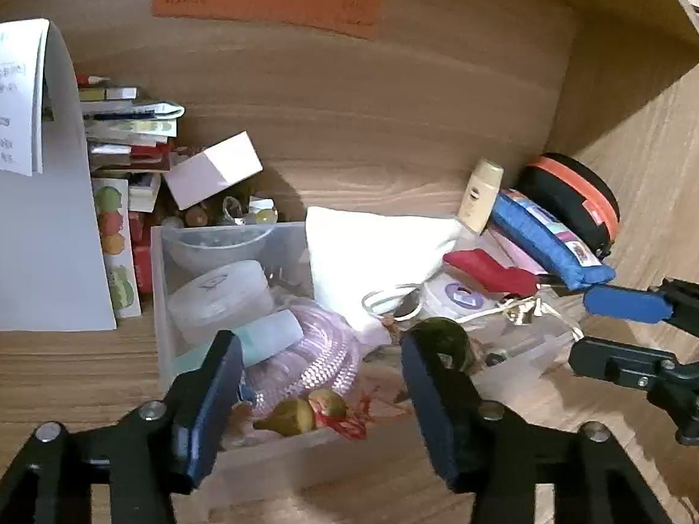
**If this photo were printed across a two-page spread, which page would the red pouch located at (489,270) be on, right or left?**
Right

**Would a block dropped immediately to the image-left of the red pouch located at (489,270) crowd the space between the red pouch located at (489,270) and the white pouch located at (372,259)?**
Yes

